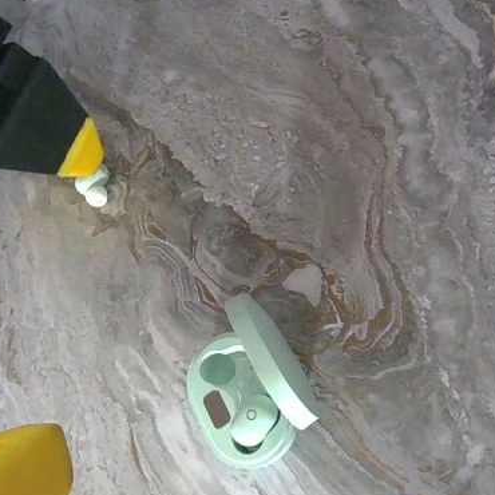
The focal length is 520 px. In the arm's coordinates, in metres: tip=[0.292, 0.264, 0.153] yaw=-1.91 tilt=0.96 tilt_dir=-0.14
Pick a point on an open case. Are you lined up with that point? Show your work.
Open case: pixel (274, 360)
Going straight down, the gripper lands at: (397, 487)
Offset right in the image ≈ -0.033 m
Offset up in the image ≈ 0.040 m
Image right, in the arm's axes = (cos(yaw), sin(yaw)) = (cos(-1.91), sin(-1.91)) = (-0.333, -0.943)
Image up, in the arm's axes = (-sin(yaw), cos(yaw)) = (0.943, -0.333)
Move = offset right × image right + offset up × image up = -0.033 × (-0.333, -0.943) + 0.040 × (0.943, -0.333) = (0.049, 0.018) m
Target = tip + move = (0.292, 0.264) + (0.049, 0.018) = (0.341, 0.282) m
Distance to move = √(0.049² + 0.018²) = 0.052 m
Lined up (within 0.02 m)? 0.052 ≥ 0.02, so no
